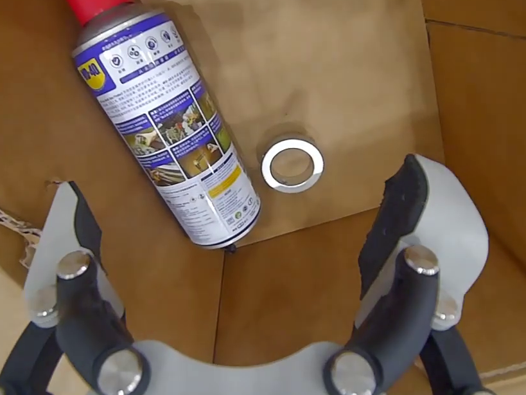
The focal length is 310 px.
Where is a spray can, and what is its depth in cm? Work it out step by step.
Pixel: (162, 119)
Endpoints: (117, 131), (200, 75)
Size in pixels = √((200 − 117)² + (131 − 75)²) = 100 px
Actual size ≈ 6.0 cm
Depth = focal length × actual size ÷ size in pixels = 310 × 6.0 ÷ 100 = 18.6 cm
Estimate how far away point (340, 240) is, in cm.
26.7
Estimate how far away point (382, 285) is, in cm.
7.5
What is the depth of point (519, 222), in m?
0.174
